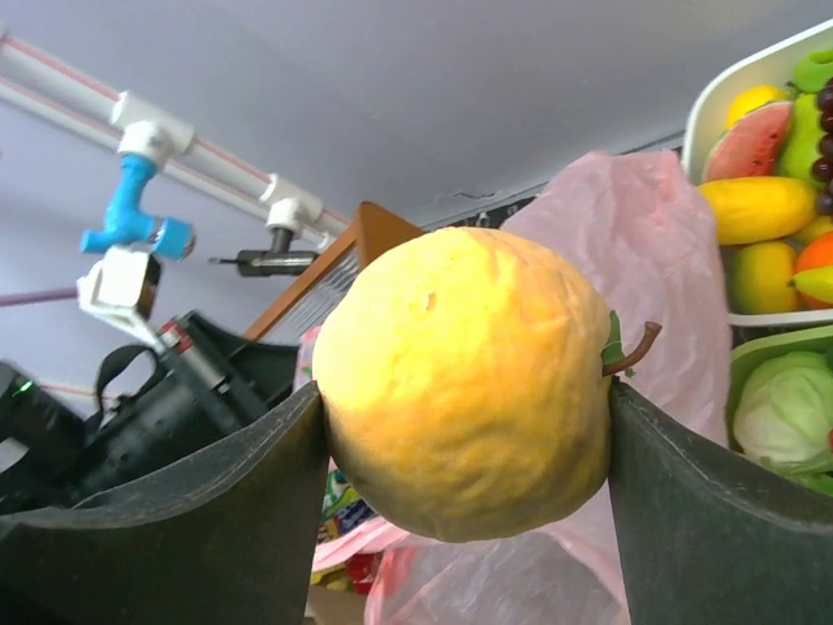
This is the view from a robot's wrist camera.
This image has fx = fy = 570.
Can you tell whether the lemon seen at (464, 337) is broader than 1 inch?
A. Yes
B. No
A.
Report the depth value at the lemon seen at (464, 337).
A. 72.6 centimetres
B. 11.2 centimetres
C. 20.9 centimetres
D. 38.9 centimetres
B.
